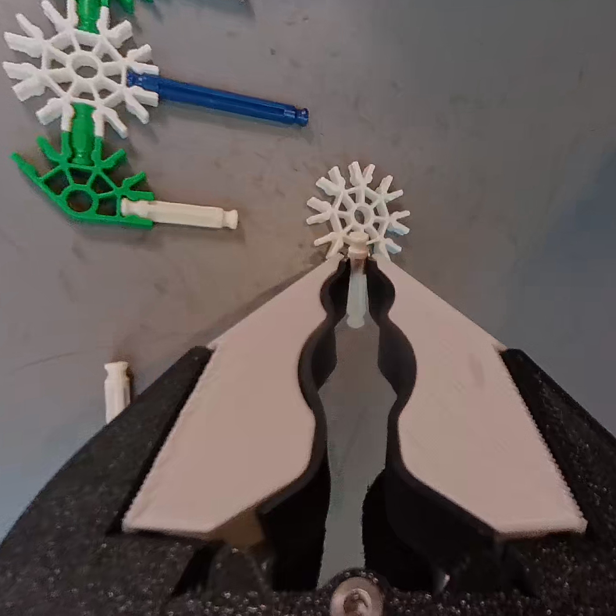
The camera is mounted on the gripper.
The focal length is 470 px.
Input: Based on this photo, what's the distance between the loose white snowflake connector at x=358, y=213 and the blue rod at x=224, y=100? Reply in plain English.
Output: It comes to 5.7 centimeters.
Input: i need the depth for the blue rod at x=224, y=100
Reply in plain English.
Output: Approximately 15.3 centimeters.
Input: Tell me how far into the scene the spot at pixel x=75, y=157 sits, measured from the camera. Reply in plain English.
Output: About 14.2 centimeters.
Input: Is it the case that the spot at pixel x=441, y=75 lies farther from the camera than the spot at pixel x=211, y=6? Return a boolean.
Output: True
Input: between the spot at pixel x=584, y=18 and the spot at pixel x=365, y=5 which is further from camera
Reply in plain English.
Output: Probably the spot at pixel x=584, y=18.
